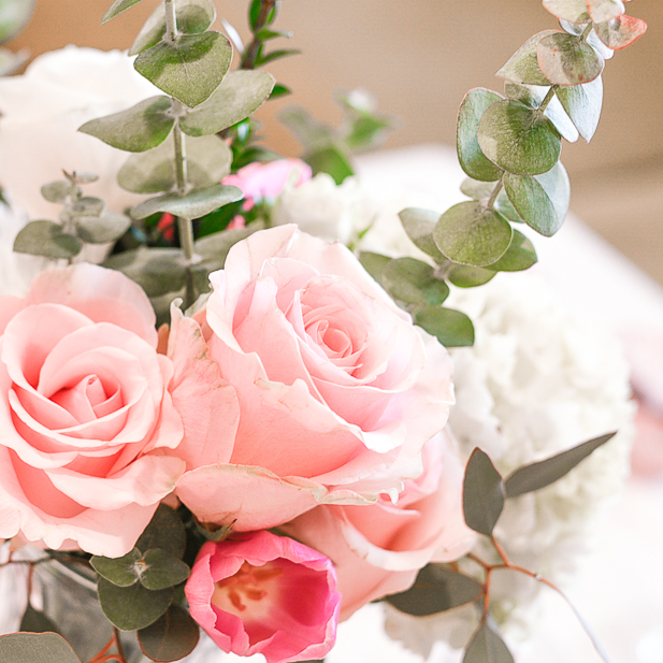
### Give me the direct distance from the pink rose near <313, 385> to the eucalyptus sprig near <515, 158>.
Around 8.2 cm.

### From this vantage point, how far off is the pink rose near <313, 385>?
It's roughly 47.5 cm from the lens.

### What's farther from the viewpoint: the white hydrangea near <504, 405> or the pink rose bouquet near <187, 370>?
The white hydrangea is farther.

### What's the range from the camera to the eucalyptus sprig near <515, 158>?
48.8 cm from the camera.

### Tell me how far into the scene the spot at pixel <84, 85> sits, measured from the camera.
Looks like 56.6 cm.

